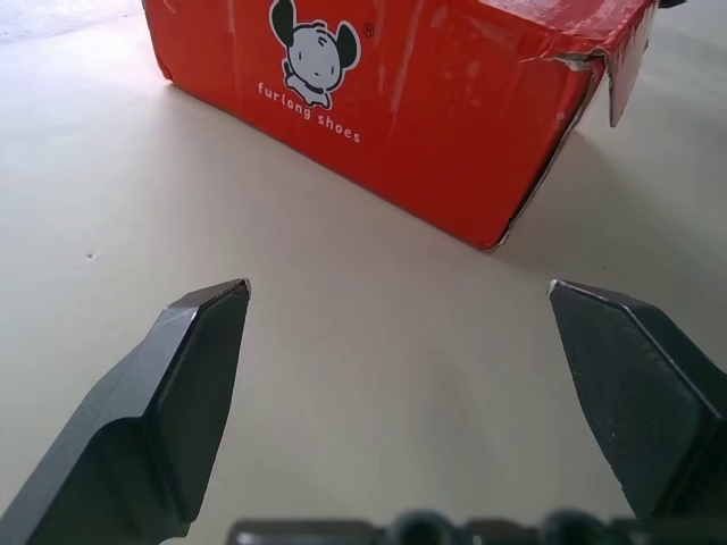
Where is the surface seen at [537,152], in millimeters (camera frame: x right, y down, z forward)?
(58, -41, 149)

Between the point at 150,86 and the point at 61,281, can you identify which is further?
the point at 150,86

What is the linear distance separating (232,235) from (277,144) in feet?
0.20

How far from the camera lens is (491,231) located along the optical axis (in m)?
0.18

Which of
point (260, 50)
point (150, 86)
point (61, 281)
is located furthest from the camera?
point (150, 86)

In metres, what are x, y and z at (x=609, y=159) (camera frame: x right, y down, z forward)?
(0.135, -0.064, 0.245)

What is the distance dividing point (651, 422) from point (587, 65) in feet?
0.34

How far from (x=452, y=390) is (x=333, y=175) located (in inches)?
4.45

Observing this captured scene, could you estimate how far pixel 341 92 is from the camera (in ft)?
0.58

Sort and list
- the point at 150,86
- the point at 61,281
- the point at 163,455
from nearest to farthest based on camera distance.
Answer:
the point at 163,455, the point at 61,281, the point at 150,86

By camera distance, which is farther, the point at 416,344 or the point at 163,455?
the point at 416,344

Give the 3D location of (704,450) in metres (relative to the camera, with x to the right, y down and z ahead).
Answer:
(0.047, 0.024, 0.062)

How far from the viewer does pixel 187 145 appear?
0.21m

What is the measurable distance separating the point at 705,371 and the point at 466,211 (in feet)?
0.40

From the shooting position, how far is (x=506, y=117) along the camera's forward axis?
14.8 centimetres

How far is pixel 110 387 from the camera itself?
0.06 meters

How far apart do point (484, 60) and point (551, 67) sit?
2.1 centimetres

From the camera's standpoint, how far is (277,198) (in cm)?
19.2

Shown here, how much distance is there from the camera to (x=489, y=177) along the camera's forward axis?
16.4 centimetres

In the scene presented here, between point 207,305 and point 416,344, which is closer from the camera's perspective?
point 207,305

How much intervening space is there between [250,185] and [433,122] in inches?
3.21

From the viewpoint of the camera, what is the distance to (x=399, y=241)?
185 mm

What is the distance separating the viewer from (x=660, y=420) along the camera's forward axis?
6.8 centimetres
